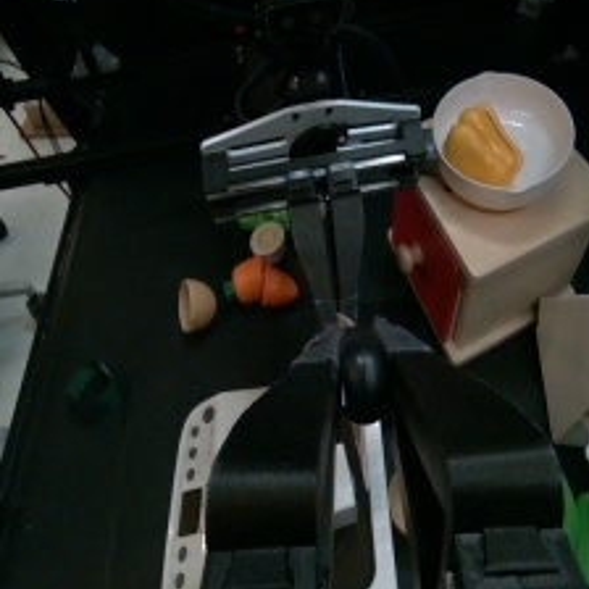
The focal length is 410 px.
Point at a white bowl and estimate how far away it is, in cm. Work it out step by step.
Pixel: (540, 119)
Edges: (478, 74), (530, 204)
Size in pixels = √((530 − 478)² + (204 − 74)²) = 140 px
Real size ≈ 12.5 cm
Distance from the camera = focal length × real size / size in pixels = 410 × 12.5 / 140 = 36.6 cm
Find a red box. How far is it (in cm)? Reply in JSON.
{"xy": [500, 251], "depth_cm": 33.3}
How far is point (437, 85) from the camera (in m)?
0.62
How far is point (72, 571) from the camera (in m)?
0.33
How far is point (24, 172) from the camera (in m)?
0.55
